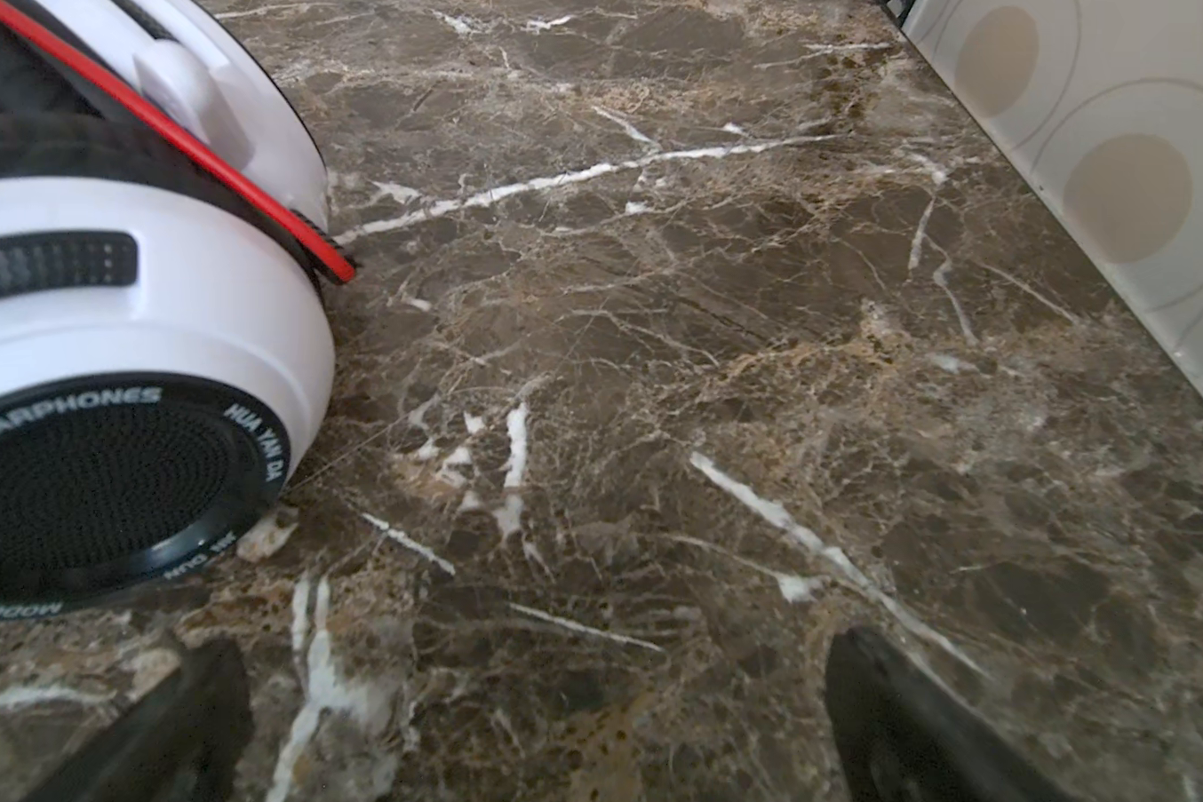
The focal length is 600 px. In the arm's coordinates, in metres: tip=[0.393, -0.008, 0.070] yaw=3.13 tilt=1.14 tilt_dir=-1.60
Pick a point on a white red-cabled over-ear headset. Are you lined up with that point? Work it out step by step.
White red-cabled over-ear headset: at (12, 360)
Going straight down, the gripper lands at: (527, 718)
Error right in the picture ≈ -0.081 m
Error up in the picture ≈ 0.034 m
Picture right, in the arm's axes = (cos(yaw), sin(yaw)) = (cos(3.13), sin(3.13)) = (-1.000, 0.012)
Picture up, in the arm's axes = (-sin(yaw), cos(yaw)) = (-0.012, -1.000)
Move = error right · picture right + error up · picture up = -0.081 · (-1.000, 0.012) + 0.034 · (-0.012, -1.000) = (0.081, -0.035) m
Target = tip + move = (0.393, -0.008) + (0.081, -0.035) = (0.474, -0.043) m
Distance to move = √(0.081² + (-0.035)²) = 0.088 m
Lined up (within 0.02 m)? 0.088 ≥ 0.02, so no
